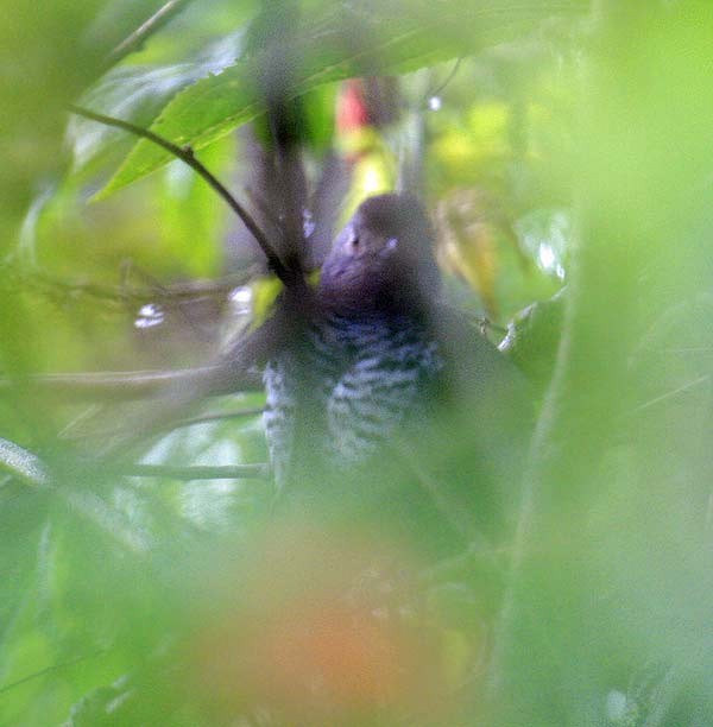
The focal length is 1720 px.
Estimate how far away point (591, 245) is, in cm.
37.7
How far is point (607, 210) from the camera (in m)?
0.367
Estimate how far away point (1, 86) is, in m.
0.391
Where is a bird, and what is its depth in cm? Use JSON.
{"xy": [390, 383], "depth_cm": 75.2}
